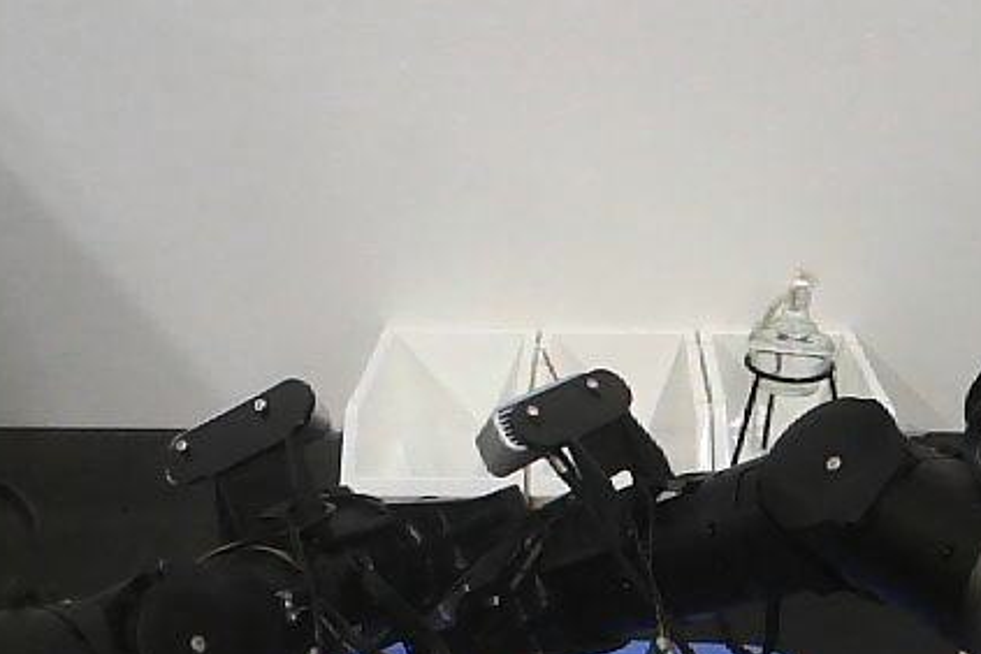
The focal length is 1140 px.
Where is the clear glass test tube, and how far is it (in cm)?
(91, 618), 34.7 cm
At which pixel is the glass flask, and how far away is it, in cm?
(794, 346), 101.4 cm
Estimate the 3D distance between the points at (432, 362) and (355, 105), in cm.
25.5
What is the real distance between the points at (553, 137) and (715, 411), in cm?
30.6
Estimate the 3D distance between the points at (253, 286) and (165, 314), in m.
0.10
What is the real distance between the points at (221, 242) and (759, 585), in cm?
82.6
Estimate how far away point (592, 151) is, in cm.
106.9
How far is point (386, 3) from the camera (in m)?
1.02
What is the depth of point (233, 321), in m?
1.14
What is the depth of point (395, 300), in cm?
112.8
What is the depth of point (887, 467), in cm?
39.5
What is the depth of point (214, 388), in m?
1.17
